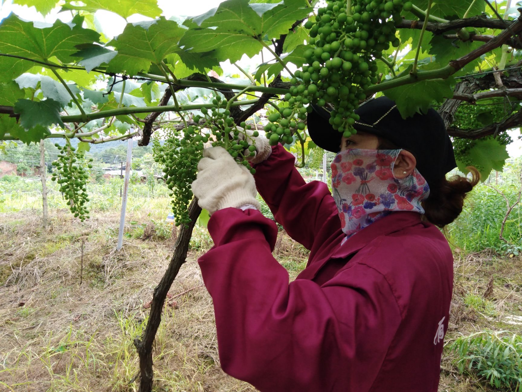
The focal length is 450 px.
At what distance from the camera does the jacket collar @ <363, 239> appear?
around 0.738 m
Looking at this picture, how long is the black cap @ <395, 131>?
around 0.246 m
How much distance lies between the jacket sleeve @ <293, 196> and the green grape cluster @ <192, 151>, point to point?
around 0.386 m
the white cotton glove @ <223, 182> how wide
around 0.119 m
